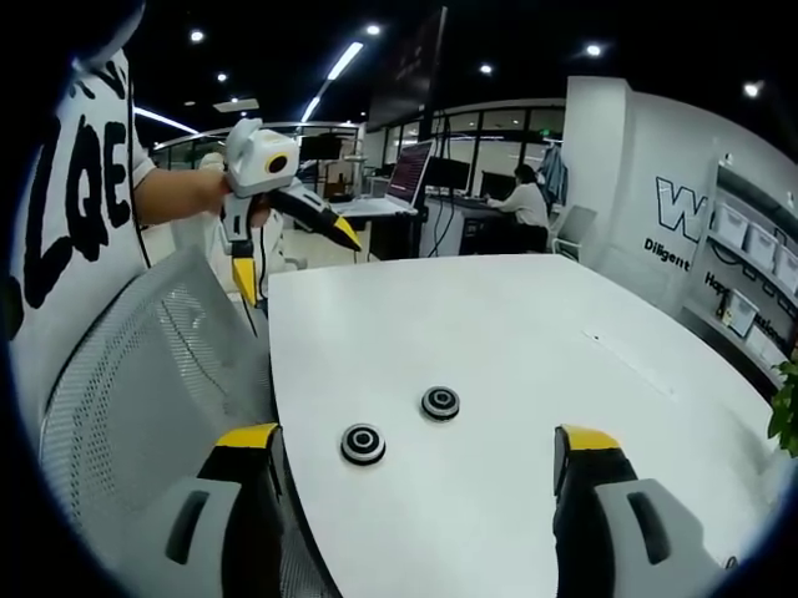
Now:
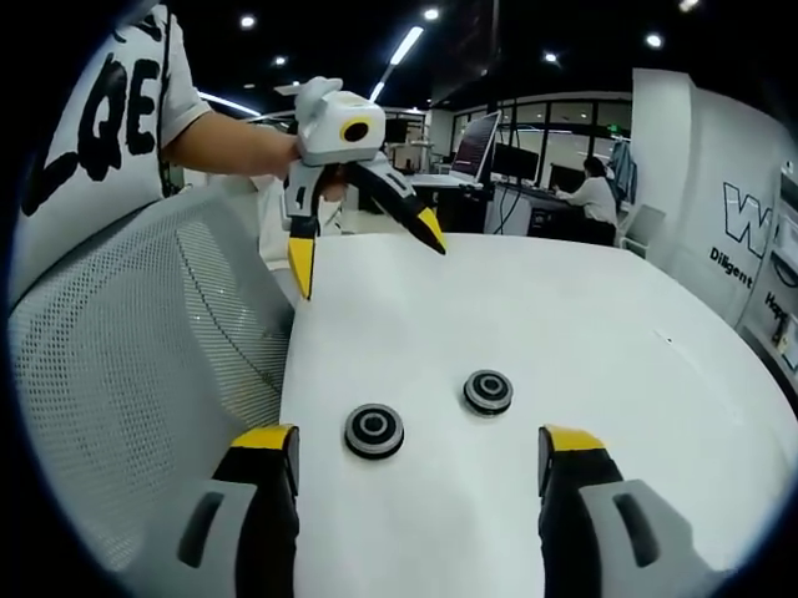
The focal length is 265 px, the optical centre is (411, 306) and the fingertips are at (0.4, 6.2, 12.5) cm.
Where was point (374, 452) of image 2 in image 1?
[365, 459]
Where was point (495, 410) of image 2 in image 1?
[447, 416]
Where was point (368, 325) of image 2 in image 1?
[324, 354]
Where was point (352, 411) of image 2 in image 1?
[345, 430]
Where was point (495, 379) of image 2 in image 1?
[445, 393]
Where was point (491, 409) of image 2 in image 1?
[444, 415]
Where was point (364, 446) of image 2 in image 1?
[358, 455]
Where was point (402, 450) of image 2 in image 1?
[386, 456]
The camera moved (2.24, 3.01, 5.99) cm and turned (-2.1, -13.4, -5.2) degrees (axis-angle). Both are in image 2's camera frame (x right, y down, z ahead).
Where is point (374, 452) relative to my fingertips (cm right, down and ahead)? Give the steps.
Match in image 1: (365, 459)
Lens distortion: too large to triangulate
Depth by eye ≈ 15.8 cm
Right of the camera ≈ -2.5 cm
Down from the camera ≈ 9.8 cm
Offset = (right, down, depth) − fingertips = (-2.5, 9.8, 15.8) − (0.4, 6.2, 12.5) = (-2.9, 3.6, 3.3) cm
Between the fingers? no
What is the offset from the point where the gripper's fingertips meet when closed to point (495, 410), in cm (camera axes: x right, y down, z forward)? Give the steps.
Match in image 1: (447, 416)
Lens distortion: small
Without the rotation = (447, 416) rotated by (2.1, 13.4, 5.2) degrees = (502, 416)
Parallax in x = 502 − 495 = 7 px, too small to triangulate
Depth by eye ≈ 19.6 cm
Right of the camera ≈ 6.9 cm
Down from the camera ≈ 8.4 cm
Offset = (right, down, depth) − fingertips = (6.9, 8.4, 19.6) − (0.4, 6.2, 12.5) = (6.5, 2.2, 7.1) cm
Between the fingers? no
